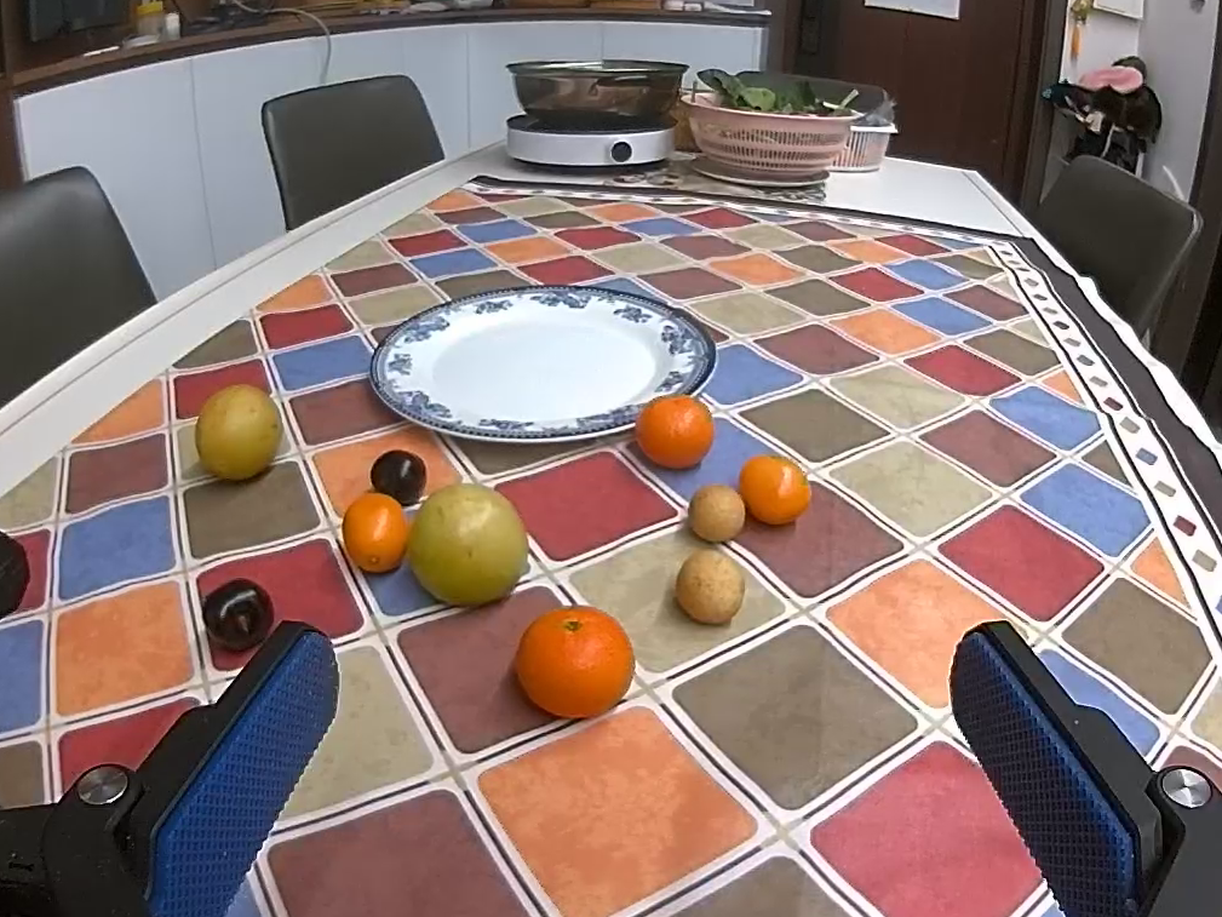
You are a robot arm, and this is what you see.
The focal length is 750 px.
Operator: How wide is the orange at pixel (x=575, y=655) where the fingers would close on it, in meters? A rough figure will do. Just the number.
Robot: 0.04
Operator: Can you tell me whether the orange at pixel (x=575, y=655) or the blue-and-white plate is closer to the camera?
Robot: orange
Operator: Say the depth of the small tan oval fruit at pixel (x=710, y=589). Answer in meters. A rough figure will do. Just the number.
Robot: 0.28
